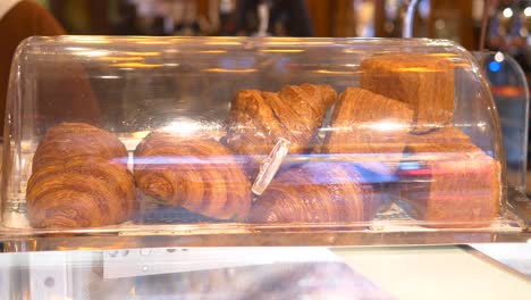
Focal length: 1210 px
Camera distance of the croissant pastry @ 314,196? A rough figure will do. 127 centimetres
